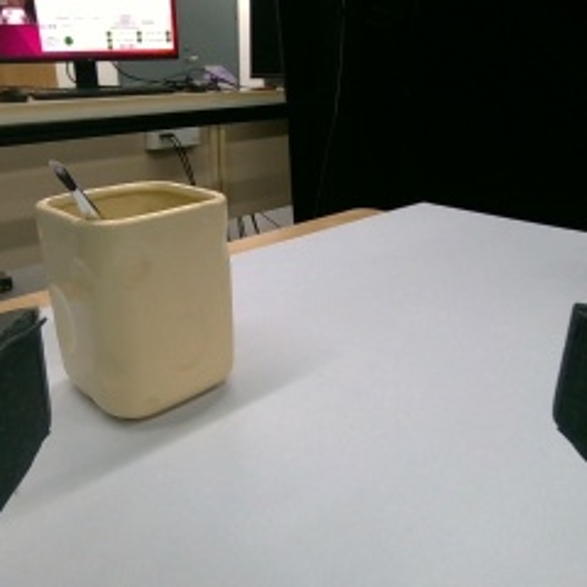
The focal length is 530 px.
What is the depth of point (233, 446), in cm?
26.1
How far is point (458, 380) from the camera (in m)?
0.309
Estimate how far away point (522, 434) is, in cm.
26.2
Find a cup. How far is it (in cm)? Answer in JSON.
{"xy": [138, 262], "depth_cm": 24.3}
